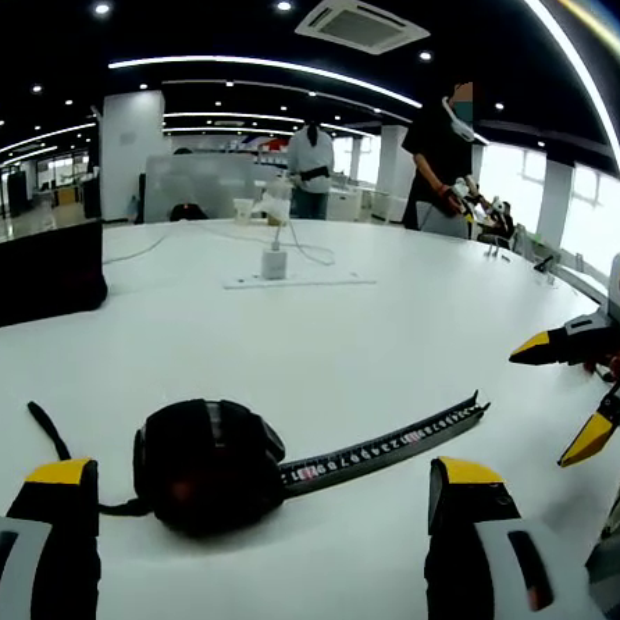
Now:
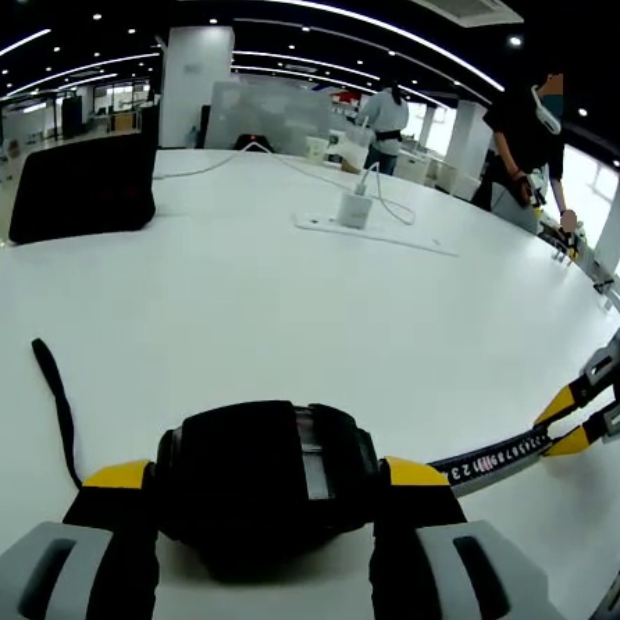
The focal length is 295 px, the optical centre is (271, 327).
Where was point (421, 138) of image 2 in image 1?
[352, 171]
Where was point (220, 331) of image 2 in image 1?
[171, 380]
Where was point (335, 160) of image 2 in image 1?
[261, 216]
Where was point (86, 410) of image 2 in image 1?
[79, 448]
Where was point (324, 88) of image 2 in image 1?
[253, 139]
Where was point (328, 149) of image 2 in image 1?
[254, 208]
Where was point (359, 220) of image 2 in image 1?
[279, 272]
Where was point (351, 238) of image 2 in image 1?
[275, 288]
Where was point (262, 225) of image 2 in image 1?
[197, 292]
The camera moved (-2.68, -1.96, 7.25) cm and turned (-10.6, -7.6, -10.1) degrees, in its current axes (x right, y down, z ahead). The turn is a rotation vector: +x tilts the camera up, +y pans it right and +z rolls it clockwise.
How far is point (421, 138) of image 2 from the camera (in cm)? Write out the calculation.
In image 1: (352, 171)
Lens distortion: too large to triangulate
Estimated depth ≈ 468.3 cm
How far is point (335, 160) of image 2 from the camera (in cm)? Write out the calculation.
In image 1: (261, 216)
Lens distortion: too large to triangulate
Estimated depth ≈ 84.9 cm
